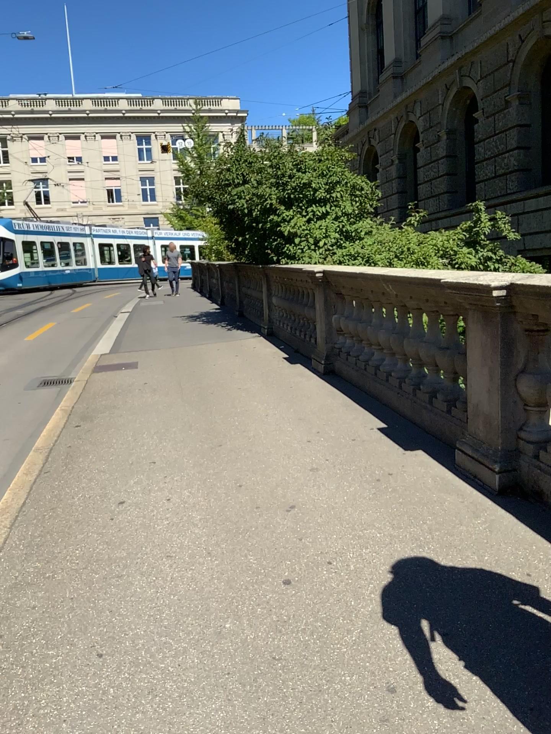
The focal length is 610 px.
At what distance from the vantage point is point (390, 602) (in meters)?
2.24

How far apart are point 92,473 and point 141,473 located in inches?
12.0

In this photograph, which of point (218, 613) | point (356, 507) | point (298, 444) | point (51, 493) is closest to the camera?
point (218, 613)

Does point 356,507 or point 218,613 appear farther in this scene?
point 356,507

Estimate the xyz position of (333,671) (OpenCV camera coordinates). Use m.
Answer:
(0.18, 0.96, 1.91)

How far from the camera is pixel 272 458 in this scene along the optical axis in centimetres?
385

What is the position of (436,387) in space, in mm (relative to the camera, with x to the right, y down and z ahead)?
(1051, 147, 4035)

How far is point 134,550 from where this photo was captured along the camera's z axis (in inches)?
109

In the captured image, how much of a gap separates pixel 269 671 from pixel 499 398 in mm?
1778

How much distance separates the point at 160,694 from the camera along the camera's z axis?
187cm

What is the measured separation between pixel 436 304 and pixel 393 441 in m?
0.94

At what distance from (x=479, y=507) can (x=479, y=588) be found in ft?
2.29

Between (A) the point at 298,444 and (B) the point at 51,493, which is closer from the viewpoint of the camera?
(B) the point at 51,493

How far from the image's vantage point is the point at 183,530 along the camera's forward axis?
2.95 metres

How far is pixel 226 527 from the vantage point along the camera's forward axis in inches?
116

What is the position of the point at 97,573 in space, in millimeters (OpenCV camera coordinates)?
(-761, 888, 2605)

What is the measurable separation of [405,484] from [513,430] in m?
0.64

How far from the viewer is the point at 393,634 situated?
2.06 m

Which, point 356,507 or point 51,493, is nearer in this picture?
point 356,507

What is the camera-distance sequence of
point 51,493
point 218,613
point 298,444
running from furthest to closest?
point 298,444 → point 51,493 → point 218,613

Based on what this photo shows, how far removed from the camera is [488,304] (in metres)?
3.06

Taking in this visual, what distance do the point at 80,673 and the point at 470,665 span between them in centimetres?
124

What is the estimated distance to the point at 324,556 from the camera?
8.55ft
